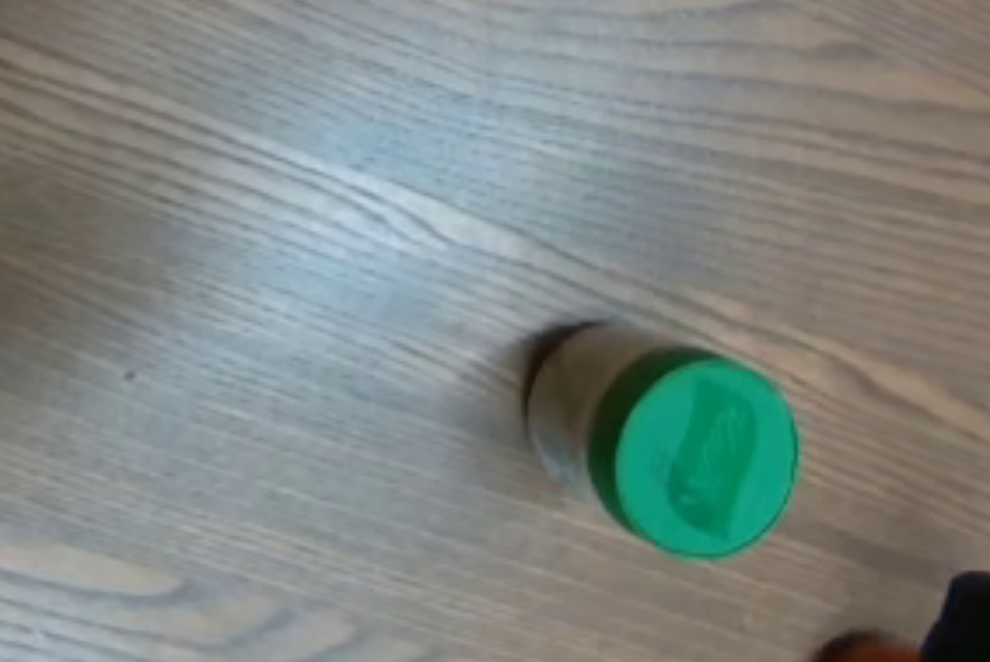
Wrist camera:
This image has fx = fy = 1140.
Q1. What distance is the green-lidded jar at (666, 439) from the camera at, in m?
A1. It's about 0.361 metres away.

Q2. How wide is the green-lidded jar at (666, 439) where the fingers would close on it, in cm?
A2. The green-lidded jar at (666, 439): about 5.9 centimetres.

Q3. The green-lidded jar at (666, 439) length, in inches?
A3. Approximately 4.0 inches.

